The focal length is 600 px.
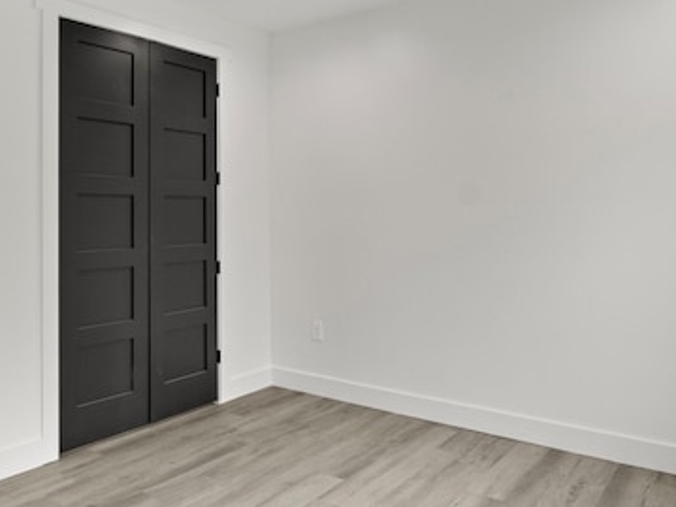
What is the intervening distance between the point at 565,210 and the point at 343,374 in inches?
75.0

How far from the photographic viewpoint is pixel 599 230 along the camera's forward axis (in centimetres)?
331

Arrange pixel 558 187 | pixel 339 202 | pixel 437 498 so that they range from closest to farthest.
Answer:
pixel 437 498
pixel 558 187
pixel 339 202

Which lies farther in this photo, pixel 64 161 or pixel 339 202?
pixel 339 202

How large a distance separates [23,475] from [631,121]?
3.63 metres

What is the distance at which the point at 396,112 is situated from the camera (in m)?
4.00

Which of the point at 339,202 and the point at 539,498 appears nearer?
the point at 539,498

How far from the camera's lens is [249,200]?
4.49 meters

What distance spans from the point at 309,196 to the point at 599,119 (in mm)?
2018

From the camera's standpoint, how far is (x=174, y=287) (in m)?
3.93

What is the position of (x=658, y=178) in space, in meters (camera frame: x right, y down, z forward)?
(1.62, -0.39, 3.12)

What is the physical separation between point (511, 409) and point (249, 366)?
1.90 m

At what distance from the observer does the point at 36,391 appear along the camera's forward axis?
10.3ft

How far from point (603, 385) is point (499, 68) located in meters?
1.88

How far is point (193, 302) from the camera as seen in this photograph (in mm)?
4074

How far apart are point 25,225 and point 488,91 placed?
2737 millimetres

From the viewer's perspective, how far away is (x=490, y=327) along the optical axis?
3699 mm

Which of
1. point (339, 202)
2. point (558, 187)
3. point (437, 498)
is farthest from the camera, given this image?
point (339, 202)

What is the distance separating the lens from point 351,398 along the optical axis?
4.30 metres

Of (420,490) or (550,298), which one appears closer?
(420,490)

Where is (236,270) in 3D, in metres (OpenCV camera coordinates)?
(-0.75, 0.12, 4.39)

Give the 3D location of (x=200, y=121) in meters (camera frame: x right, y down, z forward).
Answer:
(-0.95, -0.91, 4.05)

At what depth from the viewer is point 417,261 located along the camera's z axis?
3.98m
